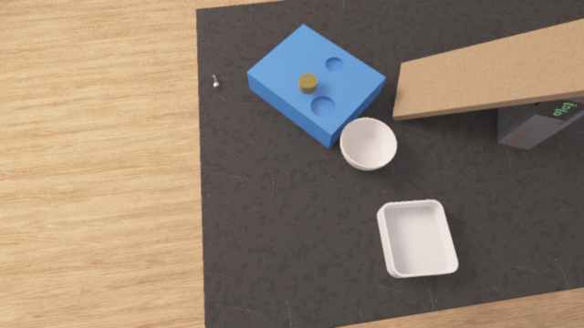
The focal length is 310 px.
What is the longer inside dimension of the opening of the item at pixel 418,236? 4 in
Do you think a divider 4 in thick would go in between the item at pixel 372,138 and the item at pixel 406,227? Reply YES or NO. NO
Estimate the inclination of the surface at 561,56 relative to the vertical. 54°
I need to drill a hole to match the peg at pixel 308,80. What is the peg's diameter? 1 in
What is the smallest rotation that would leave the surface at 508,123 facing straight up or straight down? 90°
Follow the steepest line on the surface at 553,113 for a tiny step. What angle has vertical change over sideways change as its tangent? 90°
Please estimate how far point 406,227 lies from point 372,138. 6 in
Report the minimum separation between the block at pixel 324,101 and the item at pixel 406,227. 5 in
